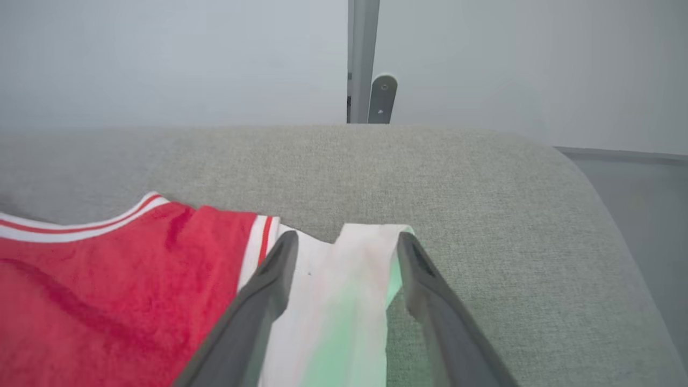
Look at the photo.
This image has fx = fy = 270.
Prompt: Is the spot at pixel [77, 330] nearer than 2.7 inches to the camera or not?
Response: No.

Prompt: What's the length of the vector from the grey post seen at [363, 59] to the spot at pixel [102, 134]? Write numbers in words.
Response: Thirteen inches.

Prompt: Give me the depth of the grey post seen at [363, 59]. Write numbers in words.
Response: Sixteen inches.

